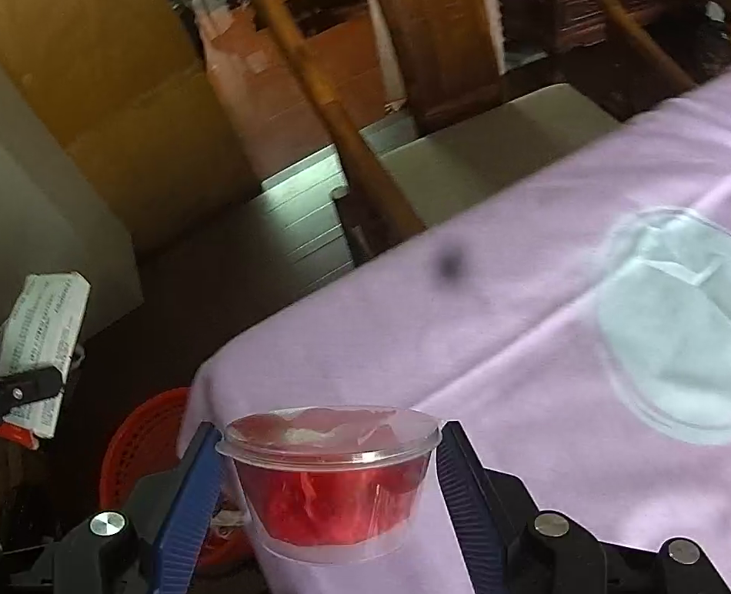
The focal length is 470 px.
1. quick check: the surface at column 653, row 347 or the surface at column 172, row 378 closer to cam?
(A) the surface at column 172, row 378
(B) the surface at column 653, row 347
B
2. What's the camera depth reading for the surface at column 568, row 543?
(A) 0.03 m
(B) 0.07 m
B
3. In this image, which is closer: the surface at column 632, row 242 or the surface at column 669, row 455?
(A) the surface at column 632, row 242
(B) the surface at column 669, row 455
B
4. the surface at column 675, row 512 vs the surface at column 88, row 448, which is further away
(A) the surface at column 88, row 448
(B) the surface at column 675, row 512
A
